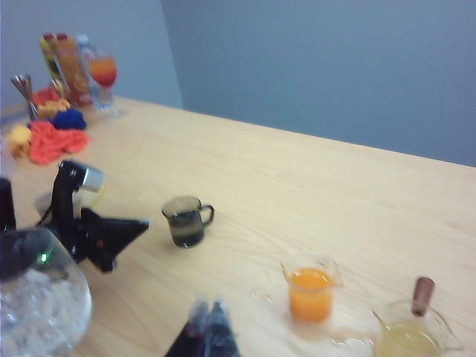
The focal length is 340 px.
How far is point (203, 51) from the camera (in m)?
2.112
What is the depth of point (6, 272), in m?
0.244
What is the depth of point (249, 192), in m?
0.625
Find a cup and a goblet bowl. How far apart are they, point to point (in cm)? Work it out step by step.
Cup: pixel (187, 222), depth ≈ 49.6 cm
Goblet bowl: pixel (37, 298), depth ≈ 24.8 cm
Difference in the image plane ≈ 7.2 cm
Depth difference = 49.6 - 24.8 = 24.8 cm
Total distance = √(difference in the image plane² + depth difference²) = √(7.2² + 24.8²) = 25.8 cm
